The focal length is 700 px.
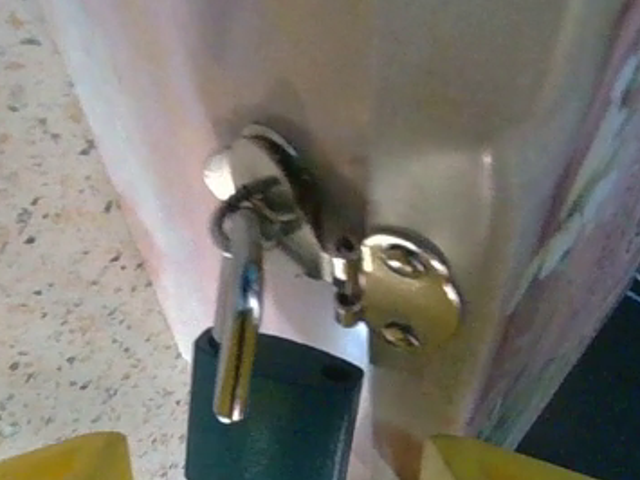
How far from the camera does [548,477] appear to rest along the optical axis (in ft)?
0.259

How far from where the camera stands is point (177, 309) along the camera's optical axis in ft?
0.572

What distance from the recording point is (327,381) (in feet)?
0.329

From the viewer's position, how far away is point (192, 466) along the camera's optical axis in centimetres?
10.7

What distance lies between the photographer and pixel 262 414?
99 millimetres

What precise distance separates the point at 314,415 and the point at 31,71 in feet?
0.241

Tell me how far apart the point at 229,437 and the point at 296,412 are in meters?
0.011

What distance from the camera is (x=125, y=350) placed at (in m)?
0.179

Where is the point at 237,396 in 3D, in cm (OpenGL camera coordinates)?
(-1.1, -2.1, -9.4)

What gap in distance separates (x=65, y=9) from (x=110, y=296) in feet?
0.247

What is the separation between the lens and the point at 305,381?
0.099 m

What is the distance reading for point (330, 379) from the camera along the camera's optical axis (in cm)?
10.1

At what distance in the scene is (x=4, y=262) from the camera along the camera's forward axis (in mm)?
132

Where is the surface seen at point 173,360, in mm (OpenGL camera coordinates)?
(-42, -34, -201)

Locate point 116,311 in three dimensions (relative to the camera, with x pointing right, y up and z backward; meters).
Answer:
(-0.050, -0.017, -0.168)

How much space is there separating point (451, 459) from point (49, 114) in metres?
0.089

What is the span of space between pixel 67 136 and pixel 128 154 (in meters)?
0.012
